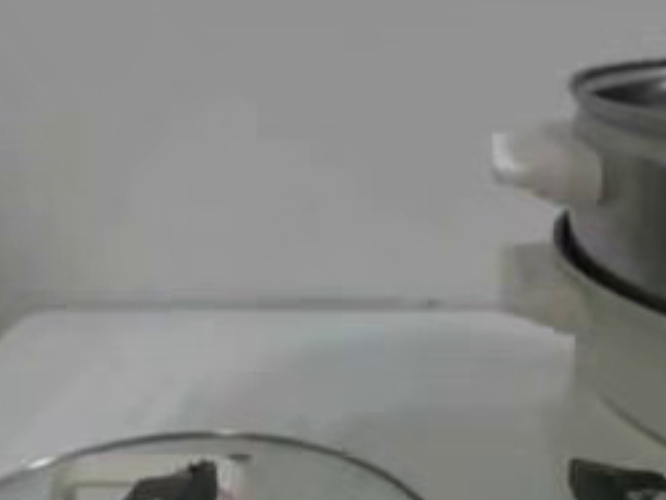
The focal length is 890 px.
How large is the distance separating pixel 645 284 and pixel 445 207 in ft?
1.251

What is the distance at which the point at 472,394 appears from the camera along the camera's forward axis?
58.3 centimetres

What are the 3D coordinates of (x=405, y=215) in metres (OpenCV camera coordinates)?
(0.059, -0.028, 0.717)

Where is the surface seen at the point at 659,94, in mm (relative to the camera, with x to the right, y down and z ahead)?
(174, -82, 470)

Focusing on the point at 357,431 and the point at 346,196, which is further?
the point at 346,196

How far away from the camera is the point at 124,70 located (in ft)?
2.282

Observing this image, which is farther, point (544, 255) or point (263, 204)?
point (263, 204)

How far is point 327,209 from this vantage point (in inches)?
28.34

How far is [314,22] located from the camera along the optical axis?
674mm

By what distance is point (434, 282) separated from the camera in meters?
0.732

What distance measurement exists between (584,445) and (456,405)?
18.3cm

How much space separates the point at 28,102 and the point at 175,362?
243 mm

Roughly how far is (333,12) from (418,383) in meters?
0.285

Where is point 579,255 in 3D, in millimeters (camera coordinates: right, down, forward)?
(107, 2, 383)

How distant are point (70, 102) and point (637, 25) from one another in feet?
1.446

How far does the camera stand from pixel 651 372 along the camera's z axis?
0.337 meters

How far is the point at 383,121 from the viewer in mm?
694

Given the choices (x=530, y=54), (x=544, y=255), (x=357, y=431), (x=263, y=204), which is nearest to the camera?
(x=544, y=255)

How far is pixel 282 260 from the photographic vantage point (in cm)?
73.6

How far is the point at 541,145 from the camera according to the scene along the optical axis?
14.78 inches

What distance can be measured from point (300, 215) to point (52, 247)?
0.213 meters

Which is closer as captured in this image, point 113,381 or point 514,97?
point 113,381

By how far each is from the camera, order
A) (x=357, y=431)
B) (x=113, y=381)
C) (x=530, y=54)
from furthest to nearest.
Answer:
(x=530, y=54), (x=113, y=381), (x=357, y=431)
